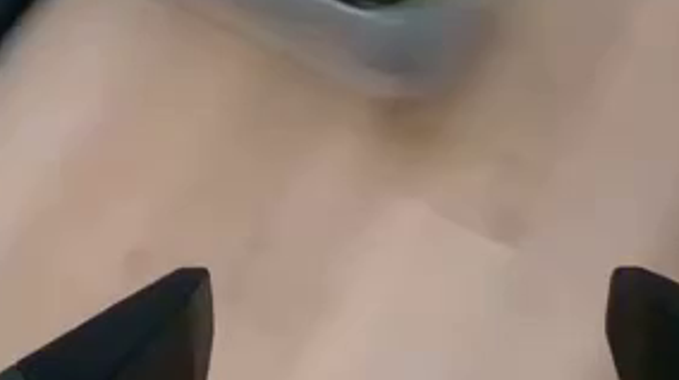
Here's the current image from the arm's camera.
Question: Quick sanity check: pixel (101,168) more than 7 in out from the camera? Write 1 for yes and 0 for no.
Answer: 1

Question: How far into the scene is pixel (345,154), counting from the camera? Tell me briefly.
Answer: Depth: 12.7 in.

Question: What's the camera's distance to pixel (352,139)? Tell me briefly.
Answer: 12.8 in from the camera.

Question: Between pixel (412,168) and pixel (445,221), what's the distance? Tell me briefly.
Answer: Just about 1.0 in.

